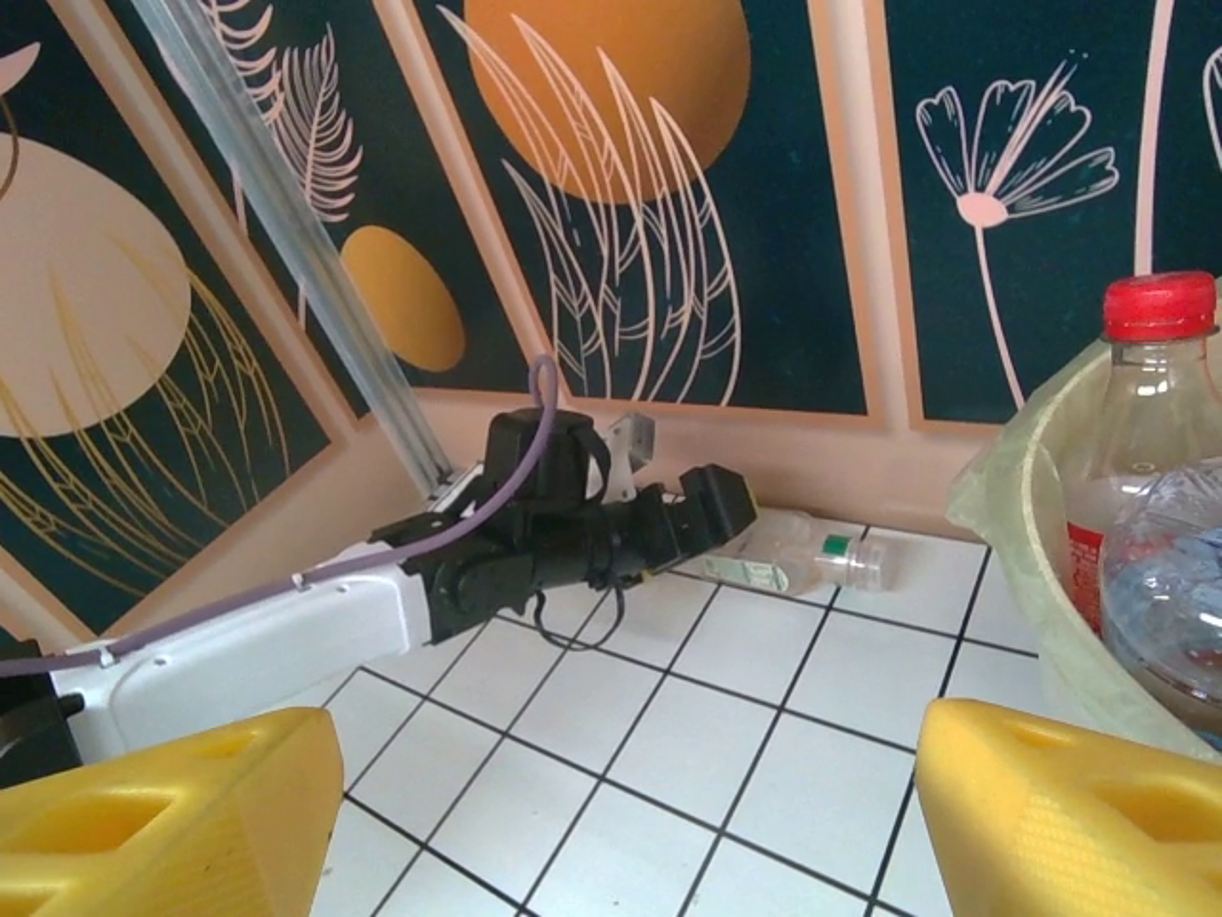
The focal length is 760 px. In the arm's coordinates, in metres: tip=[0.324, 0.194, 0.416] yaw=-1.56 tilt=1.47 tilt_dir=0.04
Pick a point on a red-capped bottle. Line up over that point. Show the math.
Red-capped bottle: pixel (1163, 308)
Spot straight below the gripper: below the picture
Offset right in the picture ~ 0.164 m
Offset up in the picture ~ 0.168 m
Picture right, in the arm's axes = (cos(yaw), sin(yaw)) = (cos(-1.56), sin(-1.56)) = (0.011, -1.000)
Picture up, in the arm's axes = (-sin(yaw), cos(yaw)) = (1.000, 0.011)
Move = offset right * picture right + offset up * picture up = 0.164 * (0.011, -1.000) + 0.168 * (1.000, 0.011) = (0.170, -0.162) m
New position = tip + move = (0.324, 0.194) + (0.170, -0.162) = (0.494, 0.032) m
Length of the move = sqrt(0.170**2 + (-0.162)**2) = 0.235 m
Already lined up (within 0.02 m)? 0.235 >= 0.02, so no
